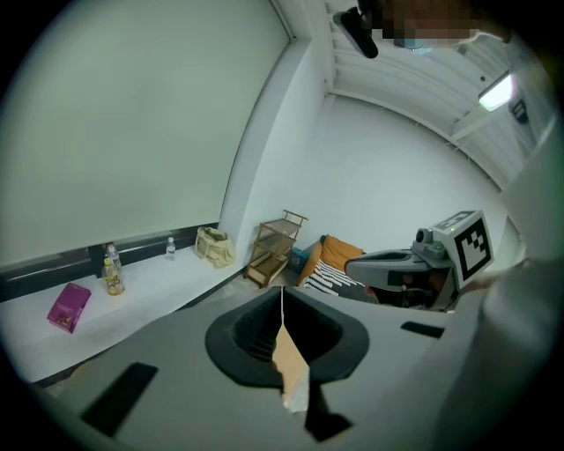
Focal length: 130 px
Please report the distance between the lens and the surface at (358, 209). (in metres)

Approx. 1.700 m

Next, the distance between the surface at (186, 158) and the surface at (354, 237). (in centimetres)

Approx. 202.6 cm

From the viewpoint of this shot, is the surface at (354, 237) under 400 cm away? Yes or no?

Yes

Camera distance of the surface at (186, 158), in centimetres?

Approx. 61.8 cm

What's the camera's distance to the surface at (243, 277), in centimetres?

Approx. 145.0 cm

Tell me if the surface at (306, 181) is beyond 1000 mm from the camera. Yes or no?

Yes

